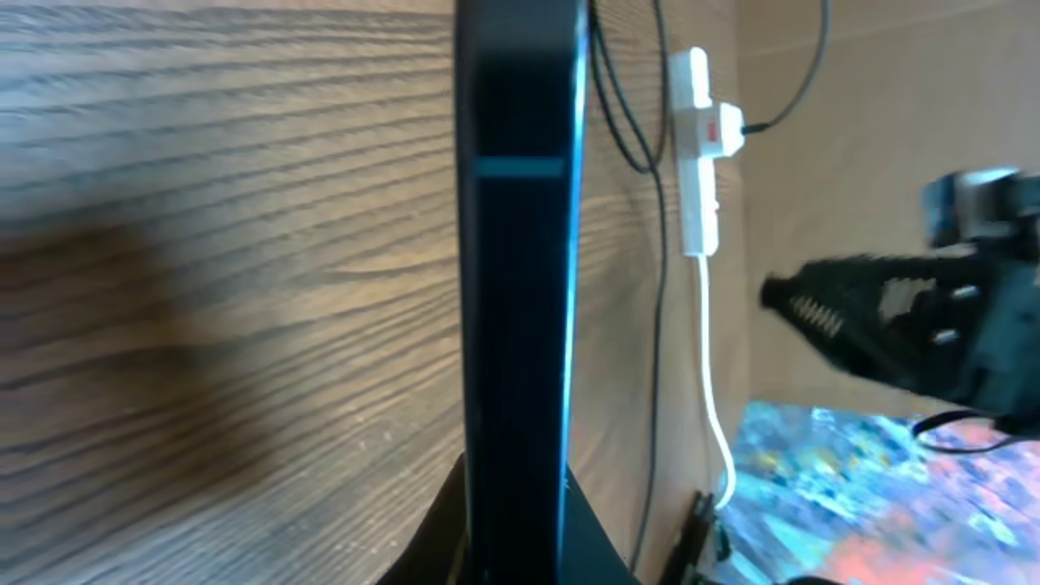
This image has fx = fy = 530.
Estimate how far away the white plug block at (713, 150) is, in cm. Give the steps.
Actual span ≈ 5.9 cm
Endpoints: (676, 154), (738, 148)
Span in the image = sqrt((738 - 676)^2 + (154 - 148)^2) = 62 px
Depth = focal length * actual span / span in the image = 530 * 5.9 / 62 = 50.4 cm
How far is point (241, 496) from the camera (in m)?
0.151
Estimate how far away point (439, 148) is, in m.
0.224
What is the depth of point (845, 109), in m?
0.781
